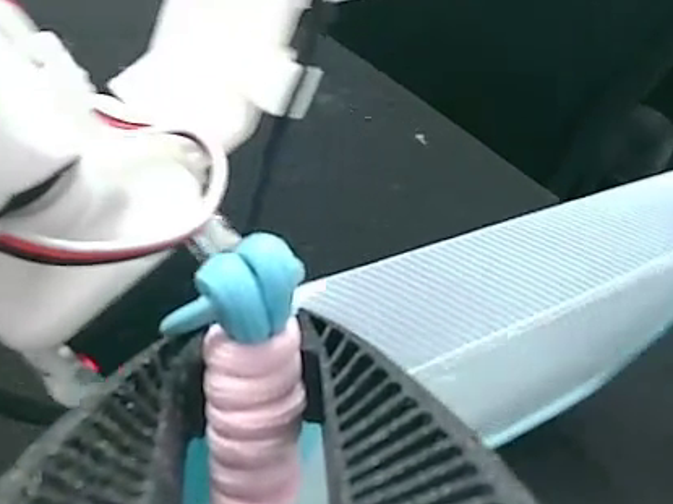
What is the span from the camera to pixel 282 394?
11.4 centimetres

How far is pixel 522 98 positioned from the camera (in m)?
0.711

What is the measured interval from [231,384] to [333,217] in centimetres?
26.2

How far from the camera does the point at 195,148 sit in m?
0.158

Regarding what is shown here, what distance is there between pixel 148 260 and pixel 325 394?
0.054 metres

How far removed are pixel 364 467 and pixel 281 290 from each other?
1.24 inches

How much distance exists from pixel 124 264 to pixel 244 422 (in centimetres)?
4.7

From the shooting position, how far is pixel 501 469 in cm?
9.3

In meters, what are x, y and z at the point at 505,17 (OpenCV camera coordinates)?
(0.156, -0.218, 0.687)

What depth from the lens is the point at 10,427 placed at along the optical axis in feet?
0.739

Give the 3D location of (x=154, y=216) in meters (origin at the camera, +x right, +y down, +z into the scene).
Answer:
(-0.036, -0.007, 0.146)

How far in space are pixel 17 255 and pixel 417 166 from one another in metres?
0.328

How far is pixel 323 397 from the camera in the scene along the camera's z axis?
10.8cm

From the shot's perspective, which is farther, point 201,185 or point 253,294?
point 201,185

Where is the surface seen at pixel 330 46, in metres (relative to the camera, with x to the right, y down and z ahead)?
(-0.005, -0.146, 0.518)

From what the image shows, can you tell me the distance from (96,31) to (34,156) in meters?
0.326

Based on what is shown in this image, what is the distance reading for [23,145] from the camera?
12.3cm

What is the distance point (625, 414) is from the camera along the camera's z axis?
1.134 ft

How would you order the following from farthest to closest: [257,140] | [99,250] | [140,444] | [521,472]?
1. [257,140]
2. [521,472]
3. [99,250]
4. [140,444]

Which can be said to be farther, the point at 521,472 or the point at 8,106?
the point at 521,472

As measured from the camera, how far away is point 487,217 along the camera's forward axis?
1.399 ft

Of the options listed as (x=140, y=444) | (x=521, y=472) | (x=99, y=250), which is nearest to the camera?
(x=140, y=444)

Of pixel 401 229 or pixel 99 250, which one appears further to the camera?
pixel 401 229
